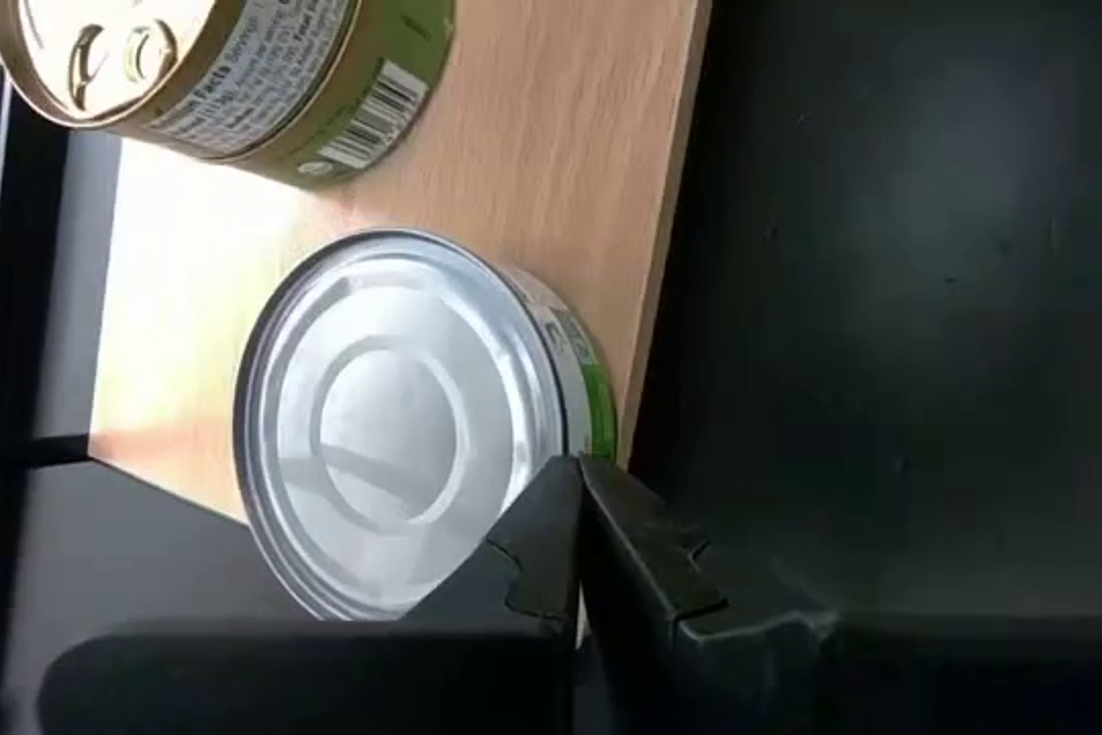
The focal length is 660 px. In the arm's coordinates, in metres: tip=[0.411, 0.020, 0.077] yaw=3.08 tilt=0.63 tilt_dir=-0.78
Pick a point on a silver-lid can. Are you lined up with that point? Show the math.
Silver-lid can: pixel (401, 427)
Going straight down, the gripper lands at: (705, 456)
Error right in the image ≈ -0.046 m
Error up in the image ≈ 0.009 m
Image right, in the arm's axes = (cos(yaw), sin(yaw)) = (cos(3.08), sin(3.08)) = (-0.998, 0.062)
Image up, in the arm's axes = (-sin(yaw), cos(yaw)) = (-0.062, -0.998)
Move = error right × image right + error up × image up = -0.046 × (-0.998, 0.062) + 0.009 × (-0.062, -0.998) = (0.045, -0.012) m
Target = tip + move = (0.411, 0.020) + (0.045, -0.012) = (0.456, 0.008) m
Length of the move = √(0.045² + (-0.012)²) = 0.047 m
Lined up (within 0.02 m)? 0.047 ≥ 0.02, so no
